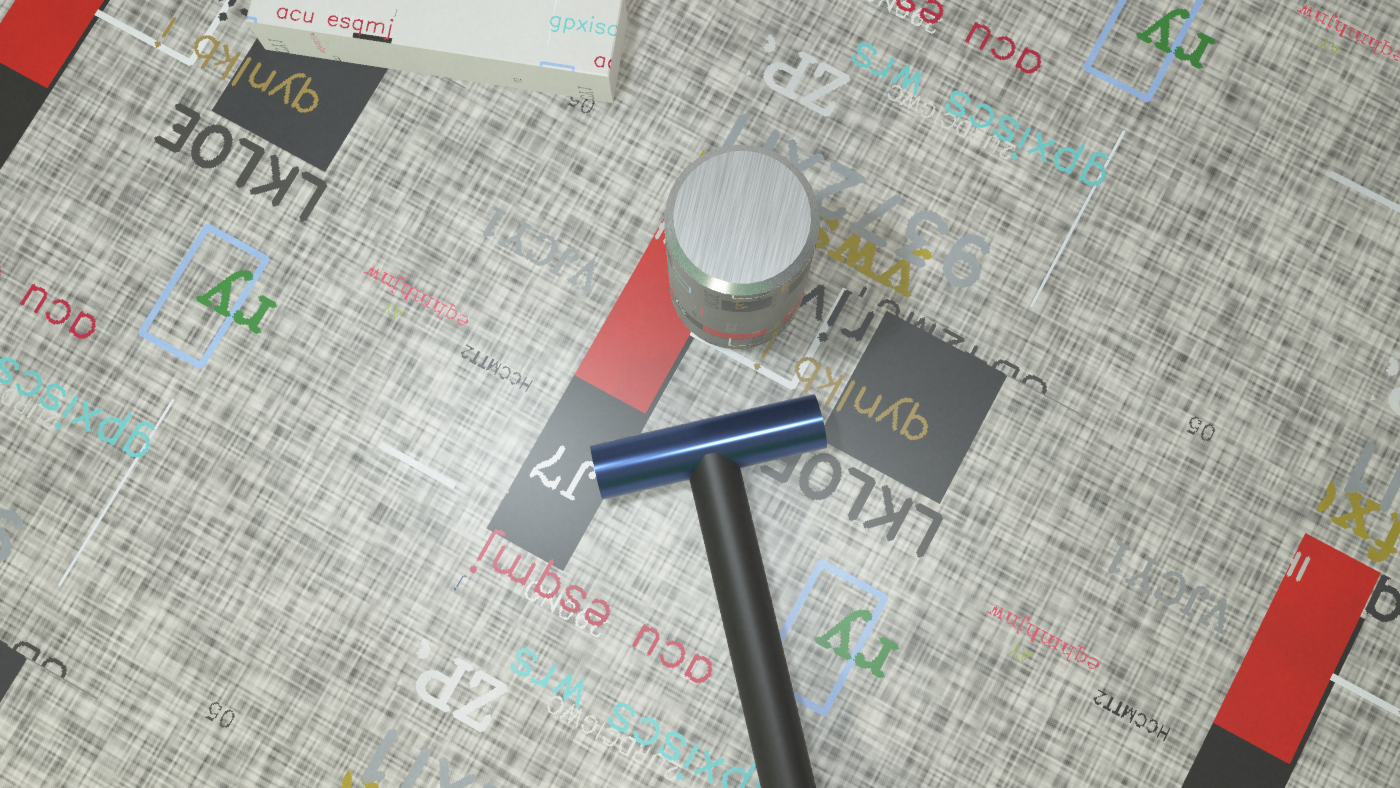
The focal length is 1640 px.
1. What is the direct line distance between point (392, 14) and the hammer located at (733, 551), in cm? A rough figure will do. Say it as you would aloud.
Thirty-one centimetres.
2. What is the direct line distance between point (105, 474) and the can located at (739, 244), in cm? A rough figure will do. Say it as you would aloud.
Thirty-four centimetres.
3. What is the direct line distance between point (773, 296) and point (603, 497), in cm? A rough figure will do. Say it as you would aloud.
Fourteen centimetres.
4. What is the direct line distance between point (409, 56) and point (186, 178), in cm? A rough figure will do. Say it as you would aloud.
Thirteen centimetres.
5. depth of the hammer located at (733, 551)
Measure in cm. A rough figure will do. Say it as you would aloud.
Seventy-seven centimetres.
